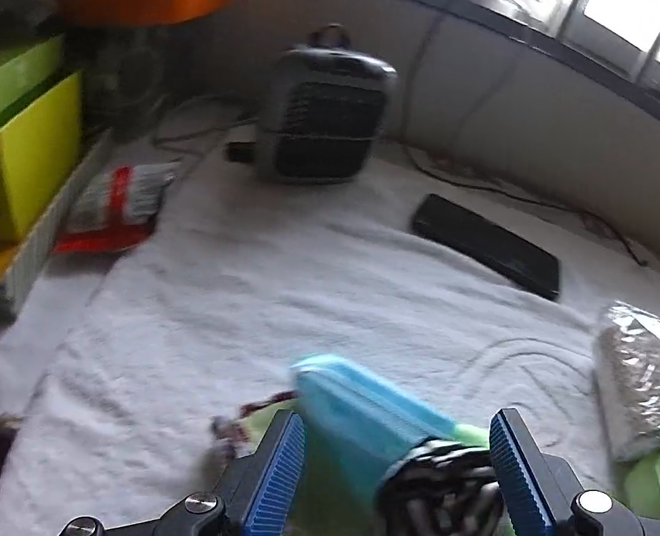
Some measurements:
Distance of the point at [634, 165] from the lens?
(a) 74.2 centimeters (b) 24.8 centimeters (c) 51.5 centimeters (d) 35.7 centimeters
(c) 51.5 centimeters
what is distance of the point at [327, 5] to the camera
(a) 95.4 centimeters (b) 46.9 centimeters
(b) 46.9 centimeters
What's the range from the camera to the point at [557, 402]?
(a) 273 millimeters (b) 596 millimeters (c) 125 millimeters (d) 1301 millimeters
(a) 273 millimeters
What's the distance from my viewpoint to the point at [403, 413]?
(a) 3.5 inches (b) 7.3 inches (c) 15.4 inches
(b) 7.3 inches
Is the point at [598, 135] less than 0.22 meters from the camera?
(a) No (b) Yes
(a) No
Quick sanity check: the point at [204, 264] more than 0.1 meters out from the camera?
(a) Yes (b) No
(a) Yes
